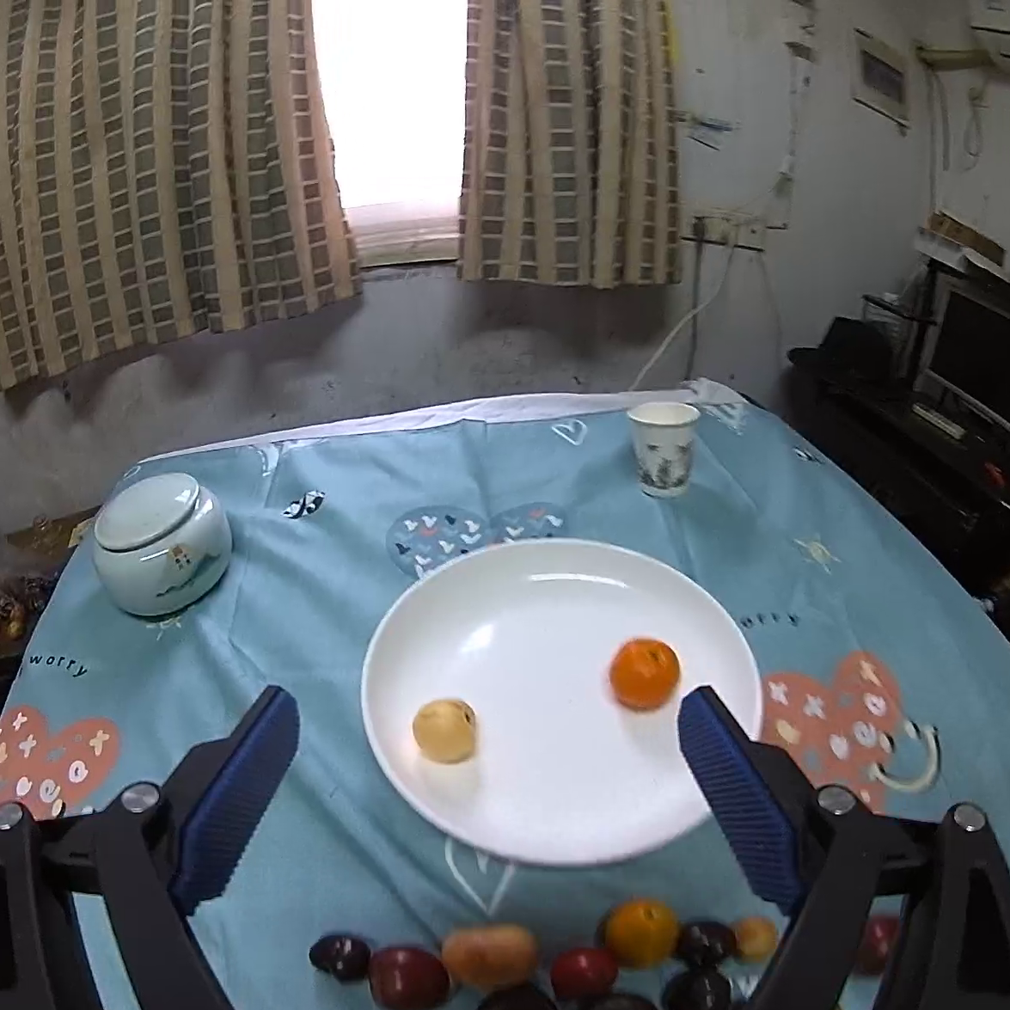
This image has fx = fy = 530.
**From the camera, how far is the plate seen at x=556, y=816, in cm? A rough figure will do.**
I'd say 27 cm.

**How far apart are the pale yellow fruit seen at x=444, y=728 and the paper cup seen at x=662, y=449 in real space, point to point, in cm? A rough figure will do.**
Roughly 34 cm in a straight line.

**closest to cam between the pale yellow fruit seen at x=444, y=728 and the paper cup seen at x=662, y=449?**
The pale yellow fruit is closer.

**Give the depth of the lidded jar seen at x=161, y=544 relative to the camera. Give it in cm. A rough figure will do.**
37 cm.

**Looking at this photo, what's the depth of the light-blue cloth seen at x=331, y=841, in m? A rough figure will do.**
Approximately 0.26 m.

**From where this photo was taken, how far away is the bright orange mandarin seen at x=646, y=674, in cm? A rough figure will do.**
About 30 cm from the camera.

